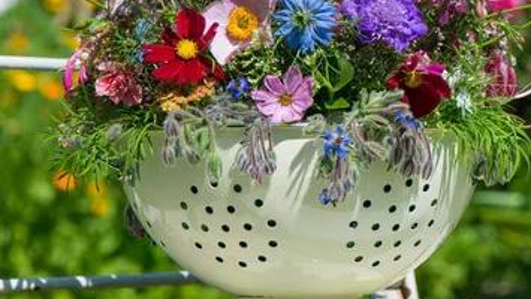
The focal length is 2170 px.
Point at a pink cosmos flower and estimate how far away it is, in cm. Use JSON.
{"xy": [238, 17], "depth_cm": 150.7}
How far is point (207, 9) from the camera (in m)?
1.51
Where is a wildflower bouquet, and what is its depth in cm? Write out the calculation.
Position in the image: (299, 30)
Endpoints: (84, 39), (510, 21)
Size in pixels = sqrt((510 - 84)^2 + (39 - 21)^2) = 426 px
Physical size: about 30.0 cm
Depth = focal length * physical size / size in pixels = 2170 * 30.0 / 426 = 152.8 cm
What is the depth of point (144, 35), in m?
1.53
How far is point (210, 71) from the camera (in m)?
1.50
